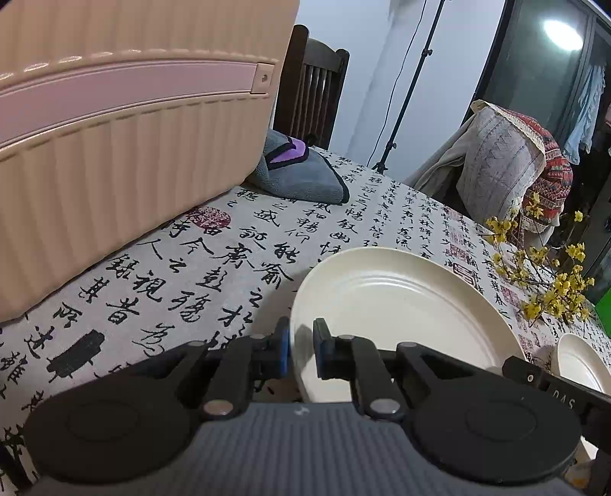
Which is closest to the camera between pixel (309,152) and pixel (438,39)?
Pixel (309,152)
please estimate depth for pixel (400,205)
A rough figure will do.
396 mm
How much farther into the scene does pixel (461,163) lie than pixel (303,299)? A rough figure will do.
698 mm
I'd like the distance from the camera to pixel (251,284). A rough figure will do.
200 mm
